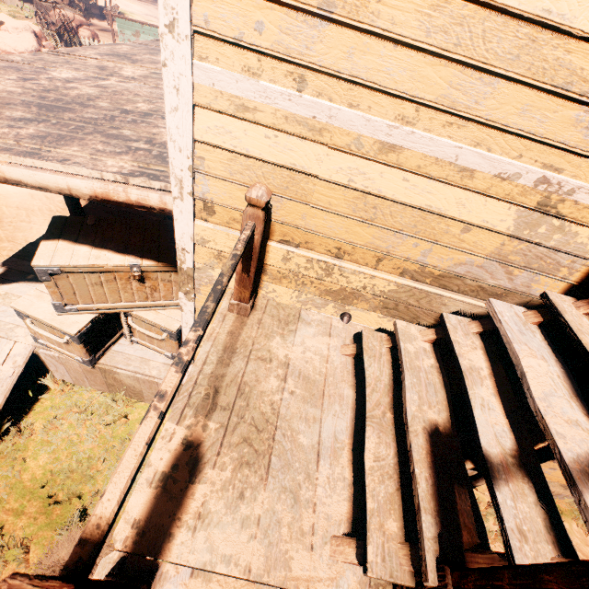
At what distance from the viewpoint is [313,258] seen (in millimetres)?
2488

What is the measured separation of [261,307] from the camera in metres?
2.75

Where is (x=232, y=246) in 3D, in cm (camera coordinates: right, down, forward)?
(-53, -42, 254)

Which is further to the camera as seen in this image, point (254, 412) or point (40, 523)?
point (40, 523)

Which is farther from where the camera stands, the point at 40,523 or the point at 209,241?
the point at 40,523

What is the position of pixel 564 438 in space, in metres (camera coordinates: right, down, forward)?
(1.31, 0.70, 1.43)

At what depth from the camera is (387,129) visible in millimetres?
1764

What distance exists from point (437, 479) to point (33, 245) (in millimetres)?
7424

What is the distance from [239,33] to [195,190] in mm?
1012

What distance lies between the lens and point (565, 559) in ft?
4.09

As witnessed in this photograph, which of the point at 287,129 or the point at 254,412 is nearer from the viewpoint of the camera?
the point at 287,129

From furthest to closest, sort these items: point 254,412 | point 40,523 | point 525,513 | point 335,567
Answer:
1. point 40,523
2. point 254,412
3. point 335,567
4. point 525,513

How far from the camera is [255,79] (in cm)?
170

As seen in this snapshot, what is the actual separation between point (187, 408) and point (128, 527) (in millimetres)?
653

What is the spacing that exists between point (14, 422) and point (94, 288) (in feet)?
8.90

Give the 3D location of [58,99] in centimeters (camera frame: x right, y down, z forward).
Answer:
(-275, -227, 344)

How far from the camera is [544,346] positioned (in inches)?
74.2

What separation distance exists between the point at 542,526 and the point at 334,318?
6.19 feet

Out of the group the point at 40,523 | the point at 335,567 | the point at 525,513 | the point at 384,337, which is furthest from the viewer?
the point at 40,523

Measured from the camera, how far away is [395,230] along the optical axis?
2.20m

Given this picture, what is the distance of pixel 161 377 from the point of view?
4516 mm

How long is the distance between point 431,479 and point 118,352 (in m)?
4.66

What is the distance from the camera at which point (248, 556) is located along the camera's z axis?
1.54 meters
